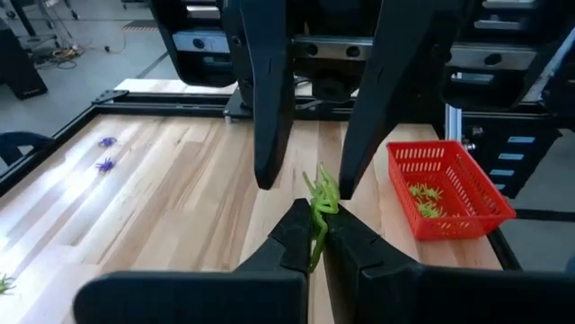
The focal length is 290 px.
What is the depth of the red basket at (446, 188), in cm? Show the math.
Real size ≈ 15.6 cm
Edge pixels: (429, 140), (470, 238)
Size in pixels = √((470 - 429)² + (238 - 140)²) = 106 px
Distance from the camera = focal length × real size / size in pixels = 290 × 15.6 / 106 = 42.7 cm
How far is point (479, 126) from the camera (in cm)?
57.6
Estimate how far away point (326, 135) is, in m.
0.571
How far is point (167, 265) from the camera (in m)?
0.361
